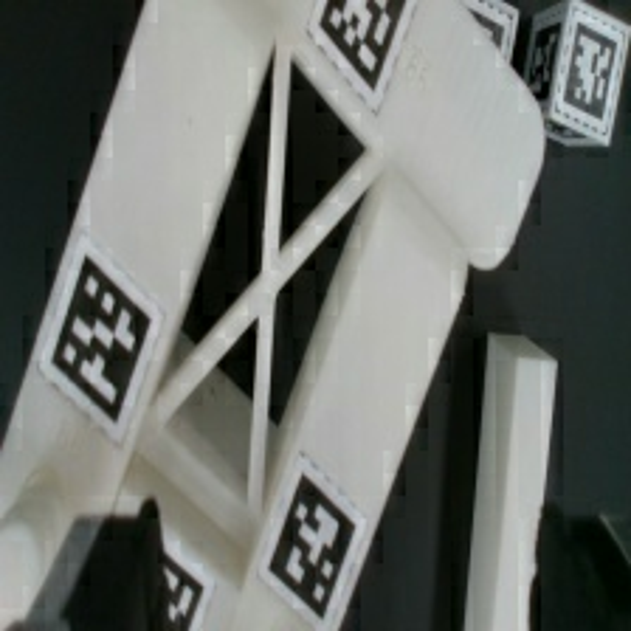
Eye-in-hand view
The spot at pixel x=159, y=116 vs the spot at pixel x=21, y=316: is the first one farther from the camera? Answer yes or no.
no
What's the distance between the spot at pixel x=21, y=316 and the spot at pixel x=336, y=316? In centimeters, please. Leave out the unit.
16.9
Compute the depth of the spot at pixel x=322, y=364 in camera coordinates. In centimeters, please. Leave out the unit.
13.1
Out of the spot at pixel x=297, y=330 and the spot at pixel x=336, y=316, which is closer in?
spot at pixel x=336, y=316
